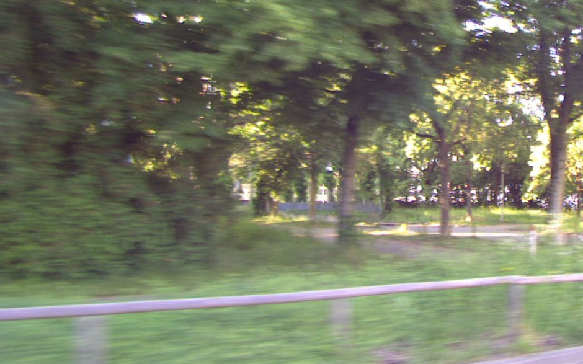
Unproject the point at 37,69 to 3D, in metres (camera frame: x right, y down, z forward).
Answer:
(-3.90, -1.69, 10.51)

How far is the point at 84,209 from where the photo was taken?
1037cm

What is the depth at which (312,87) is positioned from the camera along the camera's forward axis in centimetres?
1090

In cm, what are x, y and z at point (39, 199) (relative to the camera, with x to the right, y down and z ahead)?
(-373, 27, 1006)

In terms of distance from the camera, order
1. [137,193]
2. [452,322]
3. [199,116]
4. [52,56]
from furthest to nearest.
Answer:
[137,193] → [199,116] → [52,56] → [452,322]

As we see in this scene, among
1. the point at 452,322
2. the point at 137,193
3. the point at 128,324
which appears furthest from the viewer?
the point at 137,193

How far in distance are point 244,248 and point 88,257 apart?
21.2 feet

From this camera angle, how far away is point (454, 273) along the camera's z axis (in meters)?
8.06

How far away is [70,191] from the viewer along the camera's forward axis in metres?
10.2

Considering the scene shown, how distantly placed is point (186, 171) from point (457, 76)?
588 cm

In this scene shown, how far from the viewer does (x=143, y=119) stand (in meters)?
10.3

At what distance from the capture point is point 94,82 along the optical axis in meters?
11.3

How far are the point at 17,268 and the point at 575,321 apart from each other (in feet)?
26.0

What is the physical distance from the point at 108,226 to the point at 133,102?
2.06 metres

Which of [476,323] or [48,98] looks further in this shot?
[48,98]

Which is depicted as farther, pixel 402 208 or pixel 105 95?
pixel 402 208

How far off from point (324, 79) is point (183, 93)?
2499 millimetres

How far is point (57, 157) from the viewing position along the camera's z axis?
36.9 ft

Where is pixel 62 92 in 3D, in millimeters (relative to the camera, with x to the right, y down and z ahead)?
(-3444, -1318, 10211)

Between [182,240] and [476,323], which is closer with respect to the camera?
[476,323]

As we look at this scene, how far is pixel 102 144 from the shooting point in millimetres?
10823

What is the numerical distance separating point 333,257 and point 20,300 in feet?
18.9

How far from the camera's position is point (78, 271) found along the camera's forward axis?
10.4 m
